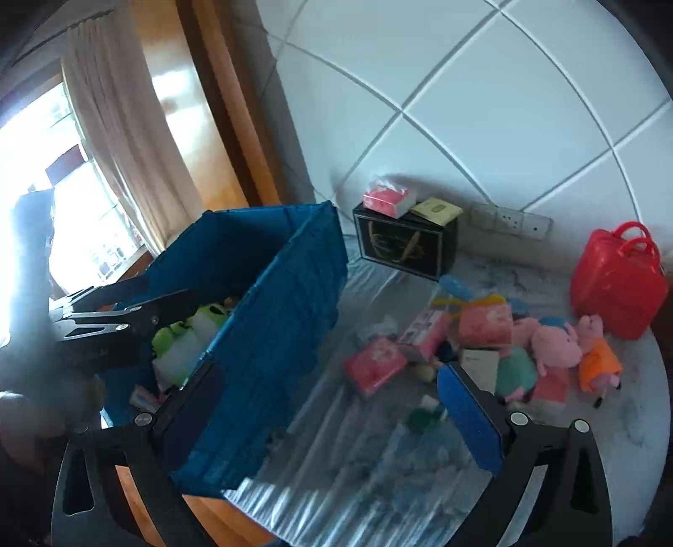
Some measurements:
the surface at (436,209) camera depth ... 61 cm
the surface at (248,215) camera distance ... 63 cm
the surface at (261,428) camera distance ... 37 cm
